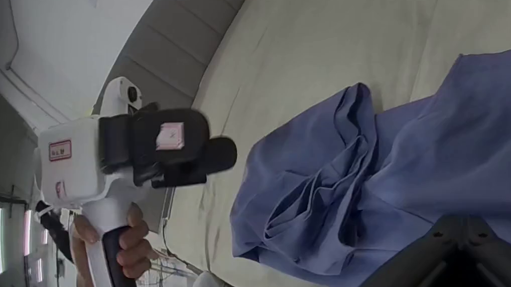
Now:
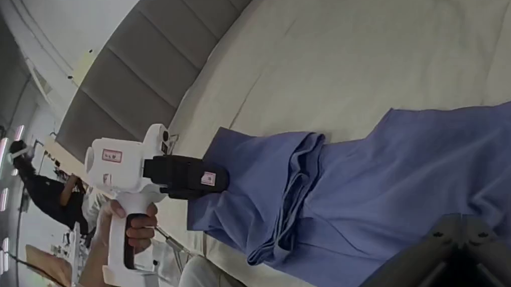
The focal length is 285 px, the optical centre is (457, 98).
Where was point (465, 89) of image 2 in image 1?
[406, 60]
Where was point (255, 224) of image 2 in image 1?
moved
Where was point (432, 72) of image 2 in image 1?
[376, 50]
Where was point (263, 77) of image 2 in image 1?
[242, 91]
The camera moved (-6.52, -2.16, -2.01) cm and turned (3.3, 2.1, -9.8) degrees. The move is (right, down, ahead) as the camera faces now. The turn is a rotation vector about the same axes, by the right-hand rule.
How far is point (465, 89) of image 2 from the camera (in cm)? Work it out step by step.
In image 1: (406, 60)
Lens distortion: small
With the camera's turn undone = (406, 60) rotated by (-3.3, -2.1, 9.8) degrees = (401, 67)
Parallax in x = 401 - 465 = -64 px
Pixels from centre = 401 - 457 = -56 px
Depth = (focal length · move right - pixels from centre · move ahead) / parallax = (285 · (-6.52) - (-56) · (-2.01)) / (-64) = (-1858.2 - 112.56) / (-64) = -1970.76 / (-64) = 30.8 cm
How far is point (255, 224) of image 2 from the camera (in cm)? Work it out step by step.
In image 1: it moved, so can't triangulate
Depth by eye ≈ 24.3 cm
